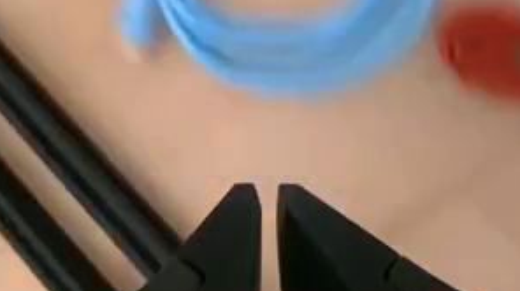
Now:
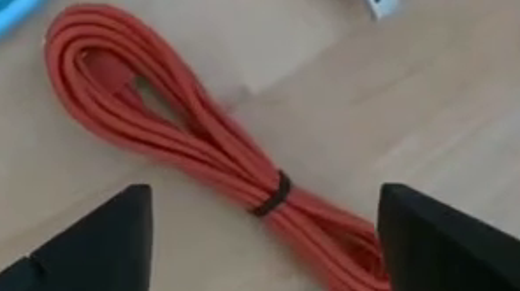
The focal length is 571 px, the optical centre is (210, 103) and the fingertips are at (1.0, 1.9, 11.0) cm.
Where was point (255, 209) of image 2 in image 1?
out of view
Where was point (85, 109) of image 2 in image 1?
[478, 81]
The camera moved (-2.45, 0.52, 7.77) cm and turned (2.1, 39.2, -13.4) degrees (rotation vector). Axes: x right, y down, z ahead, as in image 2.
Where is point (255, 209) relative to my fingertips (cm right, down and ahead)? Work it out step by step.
In image 1: out of view, so can't triangulate
Estimated depth ≈ 19.4 cm
Right of the camera = (x − centre x) × depth / focal length = (255 − 210) × 19.4 / 571 = 1.5 cm
Down from the camera = (y − centre y) × depth / focal length = (209 − 103) × 19.4 / 571 = 3.6 cm
From the fingertips = (right, down, depth) − fingertips = (1.5, 3.6, 19.4) − (1.0, 1.9, 11.0) = (0.5, 1.7, 8.4) cm
Would the fingertips close on that exact spot? no
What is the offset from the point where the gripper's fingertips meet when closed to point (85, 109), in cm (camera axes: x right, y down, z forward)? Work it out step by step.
In image 1: (478, 81)
Lens distortion: small, but the parallax is too slight for a reliable depth
Estimated depth ≈ 17.3 cm
Right of the camera = (x − centre x) × depth / focal length = (85 − 210) × 17.3 / 571 = -3.8 cm
Down from the camera = (y − centre y) × depth / focal length = (109 − 103) × 17.3 / 571 = 0.2 cm
From the fingertips = (right, down, depth) − fingertips = (-3.8, 0.2, 17.3) − (1.0, 1.9, 11.0) = (-4.8, -1.7, 6.3) cm
Would the fingertips close on that exact spot? no
